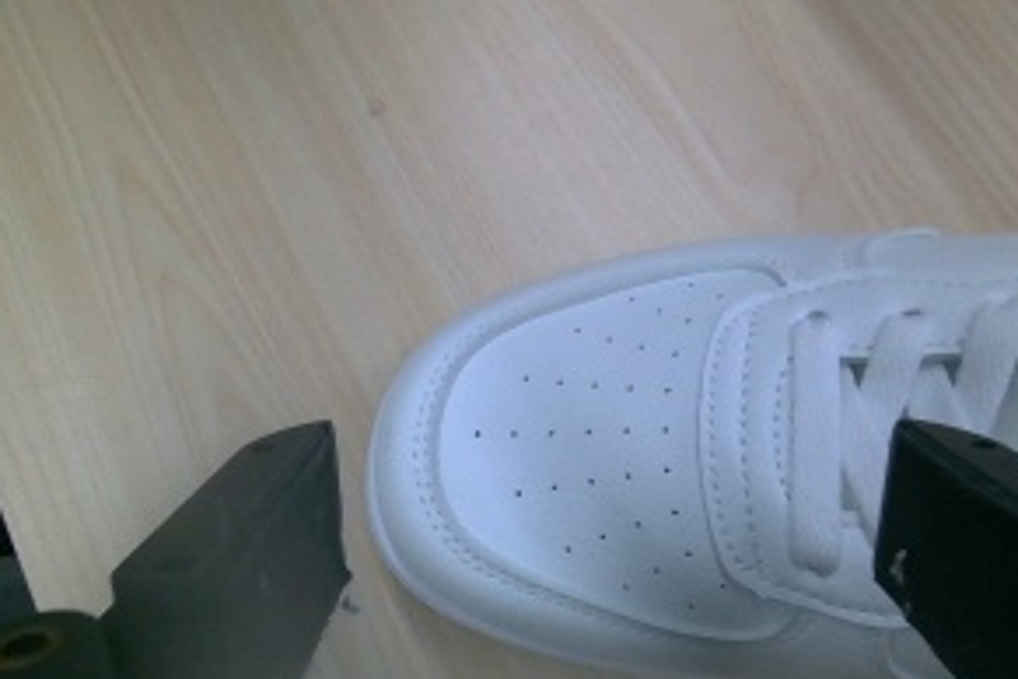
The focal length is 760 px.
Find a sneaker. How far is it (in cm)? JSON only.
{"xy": [627, 467], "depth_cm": 14.5}
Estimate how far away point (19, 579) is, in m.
0.348
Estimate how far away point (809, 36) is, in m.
0.230
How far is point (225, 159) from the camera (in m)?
0.236
